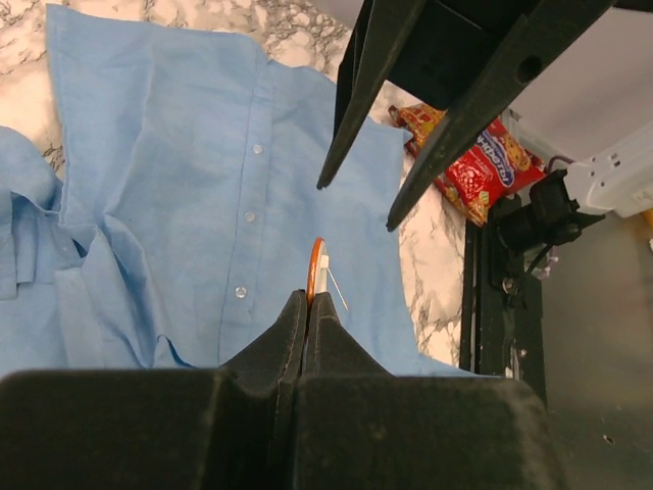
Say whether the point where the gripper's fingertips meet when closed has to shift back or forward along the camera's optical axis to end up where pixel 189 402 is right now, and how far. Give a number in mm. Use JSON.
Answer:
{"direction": "back", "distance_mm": 117}

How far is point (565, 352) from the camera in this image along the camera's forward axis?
0.613 meters

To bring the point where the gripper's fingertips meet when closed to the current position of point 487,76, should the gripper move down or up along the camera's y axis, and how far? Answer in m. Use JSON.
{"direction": "up", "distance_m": 0.084}

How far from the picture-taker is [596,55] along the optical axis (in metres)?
0.666

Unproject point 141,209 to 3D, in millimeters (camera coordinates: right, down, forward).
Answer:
(-167, -36, 354)

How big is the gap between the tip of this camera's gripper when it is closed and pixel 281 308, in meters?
0.272

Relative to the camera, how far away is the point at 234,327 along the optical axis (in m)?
0.382

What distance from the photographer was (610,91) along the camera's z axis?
713 millimetres

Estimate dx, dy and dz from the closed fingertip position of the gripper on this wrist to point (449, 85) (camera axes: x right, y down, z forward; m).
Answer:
(0.064, -0.098, 0.042)

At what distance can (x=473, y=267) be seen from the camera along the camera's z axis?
1.924 feet

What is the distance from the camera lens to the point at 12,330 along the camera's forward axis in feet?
0.999

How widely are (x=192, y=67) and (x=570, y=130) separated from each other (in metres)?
0.729

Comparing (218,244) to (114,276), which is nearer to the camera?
(114,276)

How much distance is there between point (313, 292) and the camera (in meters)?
0.140

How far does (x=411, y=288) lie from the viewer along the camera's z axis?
1.692ft

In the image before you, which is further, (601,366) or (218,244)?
(601,366)

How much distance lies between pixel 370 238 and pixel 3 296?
361 millimetres

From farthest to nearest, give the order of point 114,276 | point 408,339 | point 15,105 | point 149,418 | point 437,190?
1. point 437,190
2. point 408,339
3. point 15,105
4. point 114,276
5. point 149,418

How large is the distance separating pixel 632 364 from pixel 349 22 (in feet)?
2.511

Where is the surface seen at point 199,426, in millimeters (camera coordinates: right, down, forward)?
(-11, 15, 34)

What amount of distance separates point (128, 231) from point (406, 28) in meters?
0.256

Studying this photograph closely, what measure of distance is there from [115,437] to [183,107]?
0.465 m

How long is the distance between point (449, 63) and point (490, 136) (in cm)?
50.1

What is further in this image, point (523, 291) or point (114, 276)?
point (523, 291)

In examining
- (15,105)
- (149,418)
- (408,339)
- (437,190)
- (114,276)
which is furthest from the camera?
(437,190)

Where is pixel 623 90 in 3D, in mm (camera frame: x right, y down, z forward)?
(526, -285, 705)

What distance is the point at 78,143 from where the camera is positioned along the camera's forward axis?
1.203 ft
